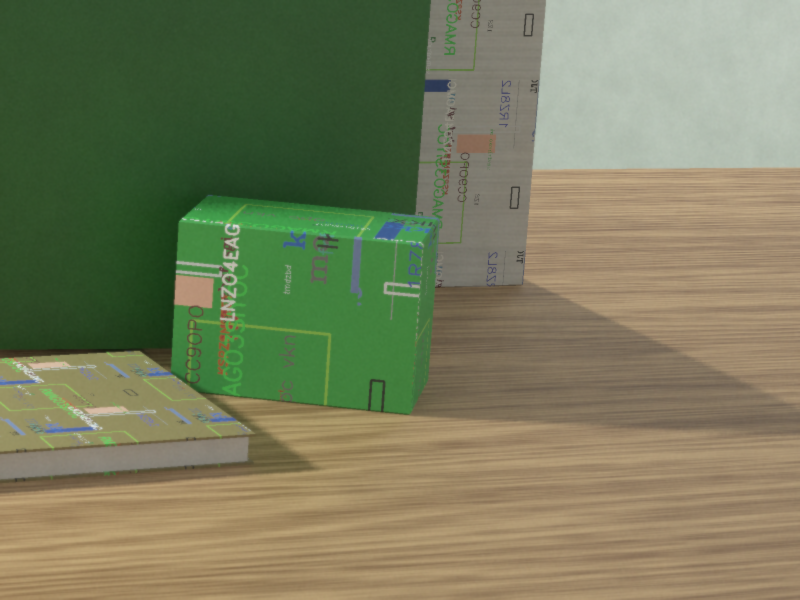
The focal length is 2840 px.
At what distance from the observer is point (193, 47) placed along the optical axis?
3.763 feet

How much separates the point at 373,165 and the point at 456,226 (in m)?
0.144

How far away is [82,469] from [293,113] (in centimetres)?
22.2

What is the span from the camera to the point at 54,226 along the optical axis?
1.149 metres

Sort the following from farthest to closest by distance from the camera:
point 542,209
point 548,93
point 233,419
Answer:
point 548,93, point 542,209, point 233,419

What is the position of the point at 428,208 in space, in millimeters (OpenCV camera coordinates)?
(13, -42, 1311)

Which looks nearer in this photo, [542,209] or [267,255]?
[267,255]

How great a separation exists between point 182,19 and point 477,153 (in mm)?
215

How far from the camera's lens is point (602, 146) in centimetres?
466.8

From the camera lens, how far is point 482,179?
131.8cm

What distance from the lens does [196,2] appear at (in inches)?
44.99

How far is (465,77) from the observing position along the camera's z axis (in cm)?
130.2

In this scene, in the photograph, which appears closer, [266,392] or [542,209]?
[266,392]

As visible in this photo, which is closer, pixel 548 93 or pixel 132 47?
pixel 132 47

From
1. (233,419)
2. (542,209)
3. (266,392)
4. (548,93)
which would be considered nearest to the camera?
(233,419)

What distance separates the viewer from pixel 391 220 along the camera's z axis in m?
1.131

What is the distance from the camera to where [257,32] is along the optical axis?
115.3cm

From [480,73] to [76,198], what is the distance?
0.779 feet

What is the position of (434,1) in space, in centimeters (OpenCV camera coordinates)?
(1.6, -13.5, 128.7)

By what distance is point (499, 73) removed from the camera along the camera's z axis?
1308mm

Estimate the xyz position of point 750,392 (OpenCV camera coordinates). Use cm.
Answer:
(14.6, 3.8, 117.9)

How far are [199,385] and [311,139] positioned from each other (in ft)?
0.395

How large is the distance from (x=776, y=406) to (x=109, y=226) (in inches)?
11.10
